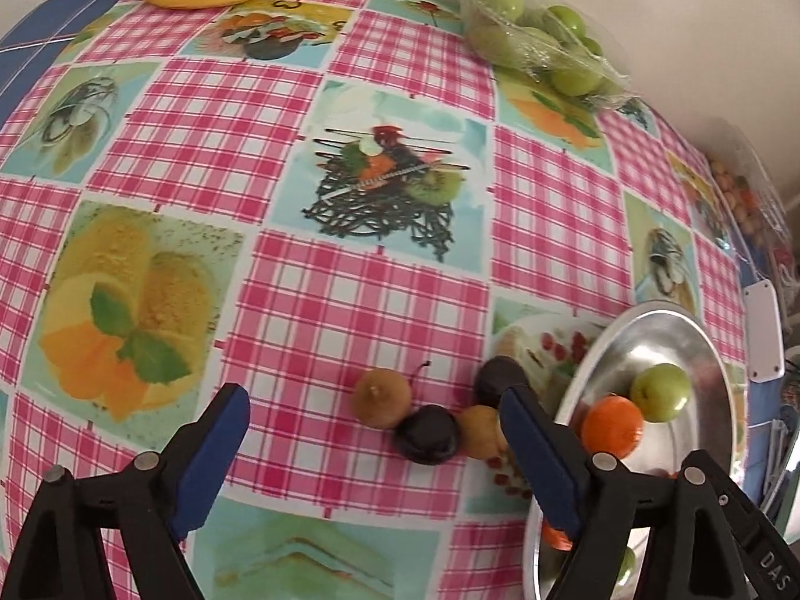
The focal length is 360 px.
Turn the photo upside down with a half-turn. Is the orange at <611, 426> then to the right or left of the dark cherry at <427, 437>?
Left.

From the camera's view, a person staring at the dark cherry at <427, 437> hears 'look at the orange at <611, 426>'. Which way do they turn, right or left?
Right.

